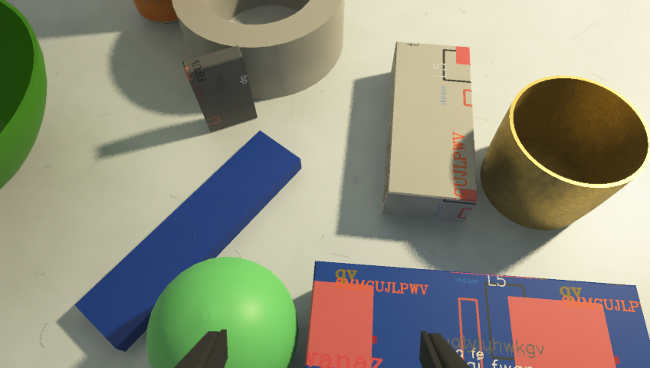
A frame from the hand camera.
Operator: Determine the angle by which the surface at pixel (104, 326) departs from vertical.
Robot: 90°.
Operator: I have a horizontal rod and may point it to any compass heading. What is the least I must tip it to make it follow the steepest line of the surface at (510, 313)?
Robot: 0°.
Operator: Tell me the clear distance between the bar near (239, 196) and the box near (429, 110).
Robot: 5.2 cm.
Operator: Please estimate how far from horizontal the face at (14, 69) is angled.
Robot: 50°.
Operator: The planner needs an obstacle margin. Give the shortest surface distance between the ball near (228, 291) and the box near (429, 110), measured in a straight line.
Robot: 7.4 cm.
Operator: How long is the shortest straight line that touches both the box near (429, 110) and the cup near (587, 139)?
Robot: 1.0 cm.
